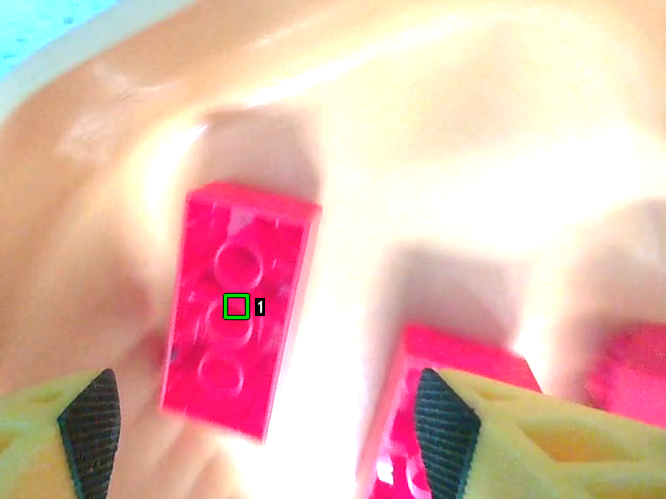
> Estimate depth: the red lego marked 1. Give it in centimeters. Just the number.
12.6
